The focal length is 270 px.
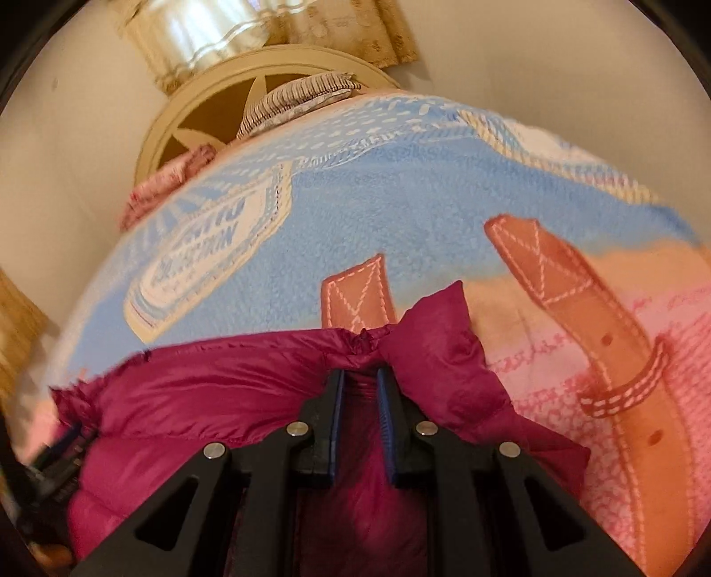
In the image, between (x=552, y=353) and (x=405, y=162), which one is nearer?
(x=552, y=353)

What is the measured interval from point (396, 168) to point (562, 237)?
179 millimetres

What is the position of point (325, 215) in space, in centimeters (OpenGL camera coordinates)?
(-2.9, 8.0, -23.6)

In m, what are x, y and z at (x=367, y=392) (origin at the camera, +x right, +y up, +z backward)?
(0.004, -0.036, -0.108)

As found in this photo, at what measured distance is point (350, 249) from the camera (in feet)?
0.625

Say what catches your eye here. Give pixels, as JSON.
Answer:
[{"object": "jacket", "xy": [213, 381]}]

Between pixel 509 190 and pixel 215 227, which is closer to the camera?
pixel 509 190

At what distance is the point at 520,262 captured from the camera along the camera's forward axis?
0.427ft

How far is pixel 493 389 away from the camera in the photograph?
81mm

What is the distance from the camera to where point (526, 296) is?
11.7 centimetres

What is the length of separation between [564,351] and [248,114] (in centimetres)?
143.2

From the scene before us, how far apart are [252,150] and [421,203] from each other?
0.759 metres

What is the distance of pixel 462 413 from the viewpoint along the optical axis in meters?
0.081

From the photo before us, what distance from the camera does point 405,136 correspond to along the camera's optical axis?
12.46 inches

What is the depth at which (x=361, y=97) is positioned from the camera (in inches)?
31.57

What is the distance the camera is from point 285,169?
39.0 cm

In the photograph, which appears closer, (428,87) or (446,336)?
(446,336)

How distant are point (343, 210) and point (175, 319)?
192 mm
